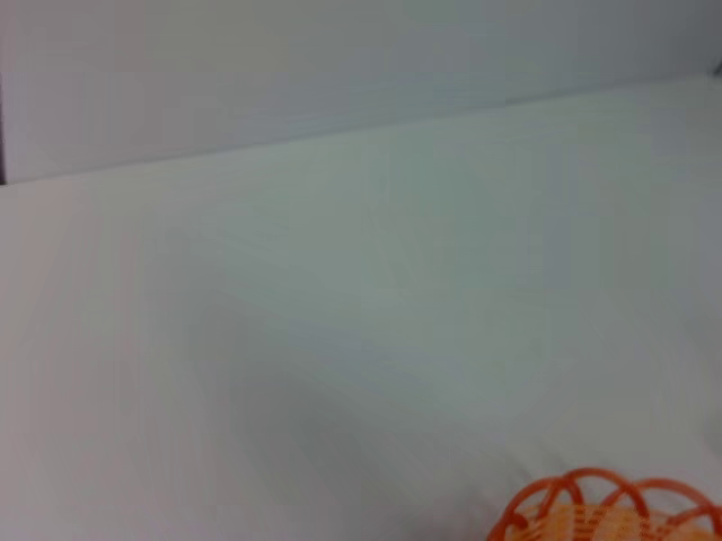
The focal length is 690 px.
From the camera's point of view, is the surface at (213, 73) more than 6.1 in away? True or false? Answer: True
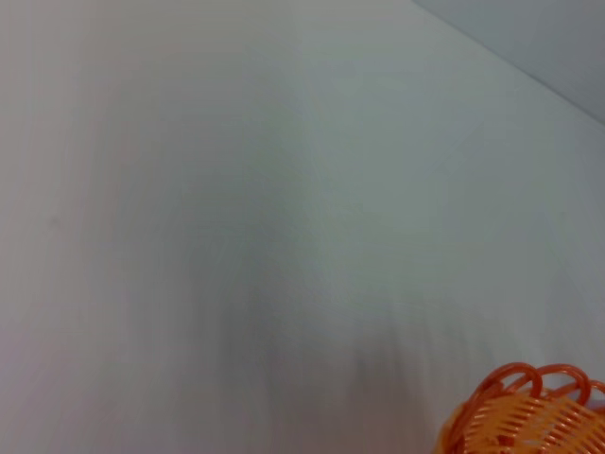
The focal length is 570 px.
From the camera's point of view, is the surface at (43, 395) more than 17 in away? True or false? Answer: False
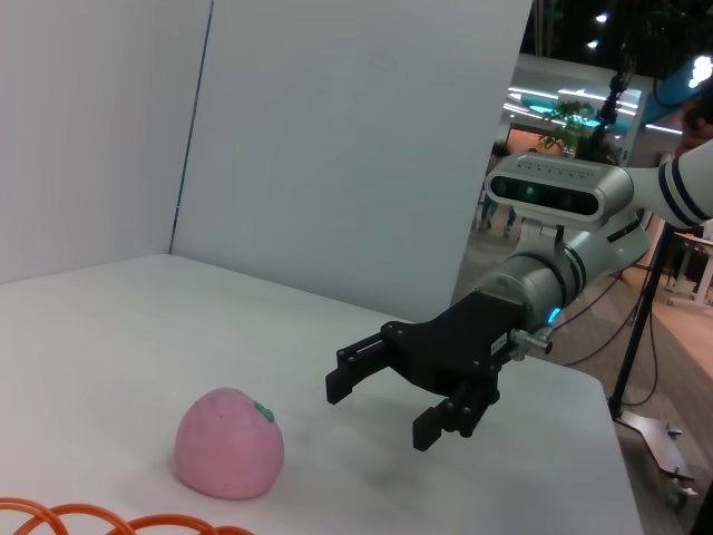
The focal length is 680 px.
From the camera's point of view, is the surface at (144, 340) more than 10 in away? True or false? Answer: True
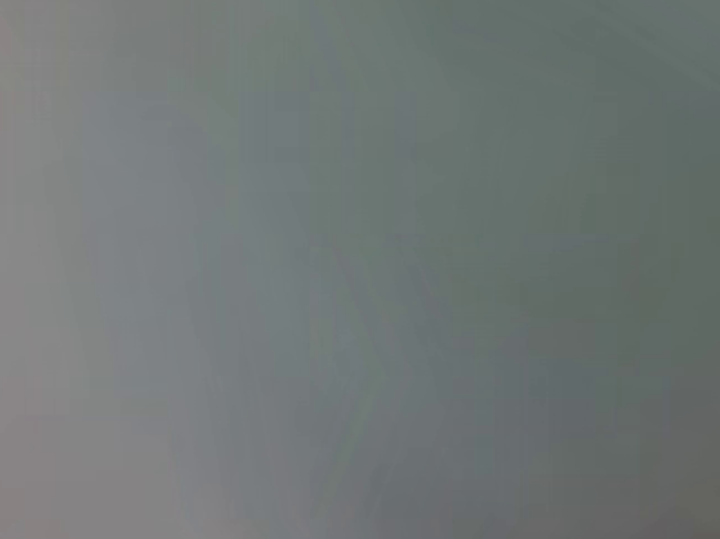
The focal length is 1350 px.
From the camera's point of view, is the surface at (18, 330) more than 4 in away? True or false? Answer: True
